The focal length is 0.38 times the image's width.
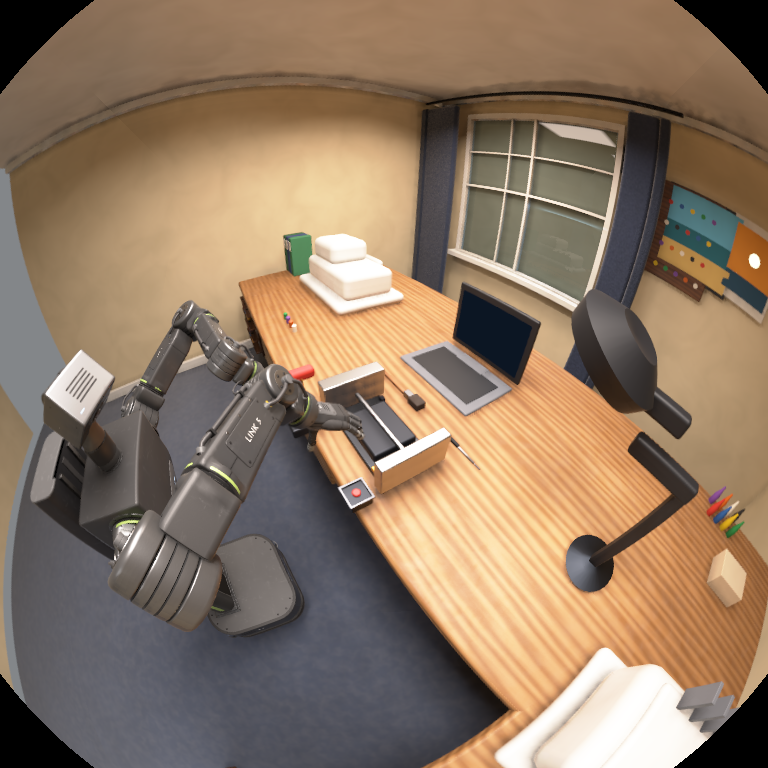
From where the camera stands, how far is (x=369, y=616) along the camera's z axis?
1081mm

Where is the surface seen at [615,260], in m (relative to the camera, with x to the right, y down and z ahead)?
(1.584, -0.845, 1.411)

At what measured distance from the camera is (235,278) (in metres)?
2.348

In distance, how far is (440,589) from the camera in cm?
58.5

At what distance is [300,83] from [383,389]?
2.695m

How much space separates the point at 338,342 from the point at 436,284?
2.129m

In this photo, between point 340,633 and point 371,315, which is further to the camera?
point 371,315

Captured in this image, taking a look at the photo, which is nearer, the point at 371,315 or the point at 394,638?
the point at 394,638

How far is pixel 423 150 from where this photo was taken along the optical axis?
7.884 feet

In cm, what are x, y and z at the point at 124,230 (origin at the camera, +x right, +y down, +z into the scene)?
(-215.1, -127.2, 146.8)

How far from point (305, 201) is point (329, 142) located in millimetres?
639

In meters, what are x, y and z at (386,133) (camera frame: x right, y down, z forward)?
(0.025, -2.543, 2.172)

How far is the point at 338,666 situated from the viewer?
2.839ft

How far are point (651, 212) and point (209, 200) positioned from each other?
3272mm

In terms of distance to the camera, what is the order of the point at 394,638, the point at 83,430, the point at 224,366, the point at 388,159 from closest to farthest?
the point at 83,430 < the point at 224,366 < the point at 394,638 < the point at 388,159

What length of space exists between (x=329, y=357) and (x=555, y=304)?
207.6 centimetres

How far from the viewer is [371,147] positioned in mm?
2213

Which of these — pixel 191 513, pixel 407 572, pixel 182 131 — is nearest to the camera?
pixel 191 513

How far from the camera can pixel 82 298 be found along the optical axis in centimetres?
148.2

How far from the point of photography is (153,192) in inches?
57.13

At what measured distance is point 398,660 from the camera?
2.960 feet

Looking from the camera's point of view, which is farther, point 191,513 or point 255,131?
point 255,131

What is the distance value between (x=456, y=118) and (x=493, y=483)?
10.151ft
